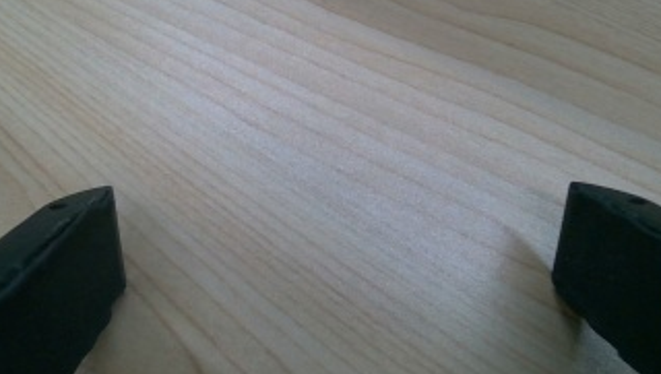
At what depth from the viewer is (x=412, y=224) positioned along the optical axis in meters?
0.104

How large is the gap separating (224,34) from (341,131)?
0.046 meters

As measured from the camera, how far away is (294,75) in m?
0.120

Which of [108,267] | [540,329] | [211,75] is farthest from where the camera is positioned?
[211,75]

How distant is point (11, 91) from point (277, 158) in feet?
0.245

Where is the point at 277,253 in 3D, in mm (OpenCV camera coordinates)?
(-12, 15, 100)

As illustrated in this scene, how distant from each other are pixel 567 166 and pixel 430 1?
6.1 cm

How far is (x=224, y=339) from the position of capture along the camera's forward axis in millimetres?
91

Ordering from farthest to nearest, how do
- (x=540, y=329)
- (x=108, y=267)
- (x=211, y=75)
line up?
(x=211, y=75), (x=540, y=329), (x=108, y=267)

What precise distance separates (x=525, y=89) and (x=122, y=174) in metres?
0.106

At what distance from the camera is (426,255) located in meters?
0.102

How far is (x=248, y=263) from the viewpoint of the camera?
3.86 inches

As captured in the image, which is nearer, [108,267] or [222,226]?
[108,267]

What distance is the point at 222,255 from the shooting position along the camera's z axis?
98mm

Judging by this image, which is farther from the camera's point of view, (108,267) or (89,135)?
(89,135)

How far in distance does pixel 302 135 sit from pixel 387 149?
0.021 metres

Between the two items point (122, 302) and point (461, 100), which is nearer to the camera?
point (122, 302)

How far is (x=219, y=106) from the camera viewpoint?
0.376ft

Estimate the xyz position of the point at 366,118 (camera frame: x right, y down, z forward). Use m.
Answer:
(0.009, -0.018, 0.116)

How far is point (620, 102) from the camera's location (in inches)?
4.82

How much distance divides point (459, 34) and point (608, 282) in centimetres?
8.0

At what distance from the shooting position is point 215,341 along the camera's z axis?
0.091 meters

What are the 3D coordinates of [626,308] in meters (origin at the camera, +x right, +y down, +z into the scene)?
(0.045, 0.019, 0.073)
